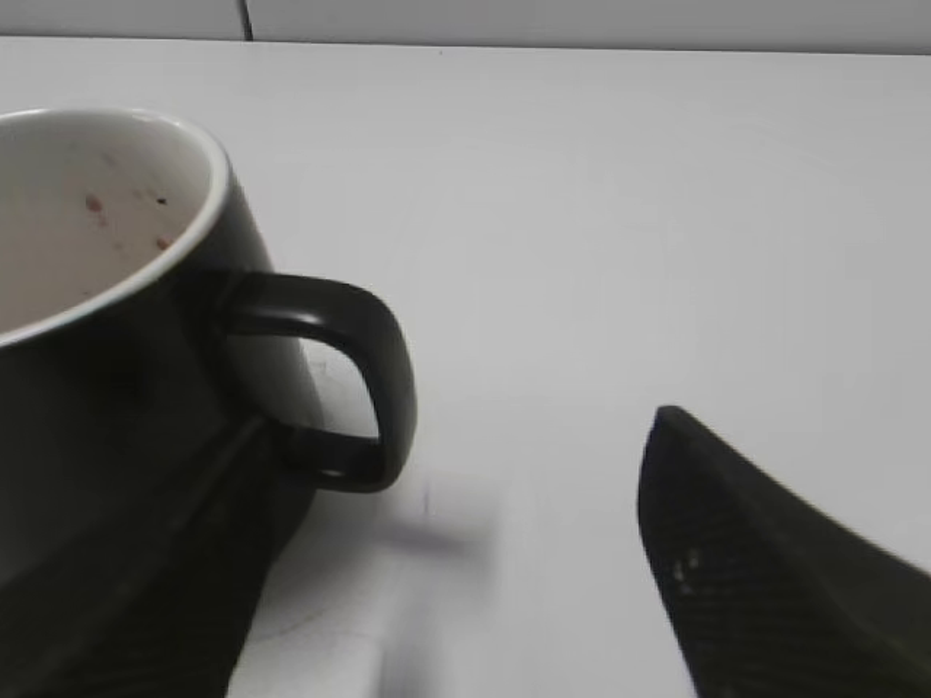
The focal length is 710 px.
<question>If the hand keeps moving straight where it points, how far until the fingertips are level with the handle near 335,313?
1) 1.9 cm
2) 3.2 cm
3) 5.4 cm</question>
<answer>1)</answer>
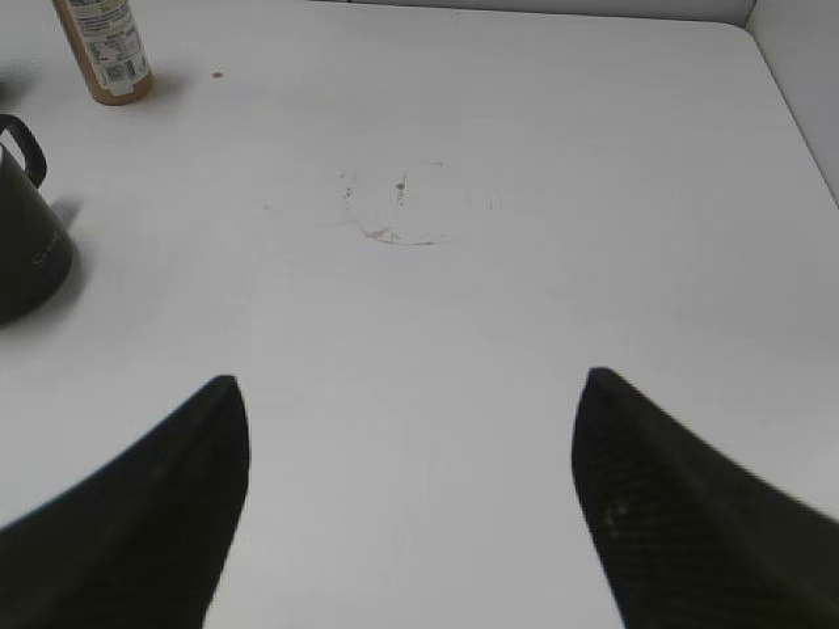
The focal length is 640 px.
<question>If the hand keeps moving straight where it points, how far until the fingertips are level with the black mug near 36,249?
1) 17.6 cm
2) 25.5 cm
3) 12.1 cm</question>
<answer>2)</answer>
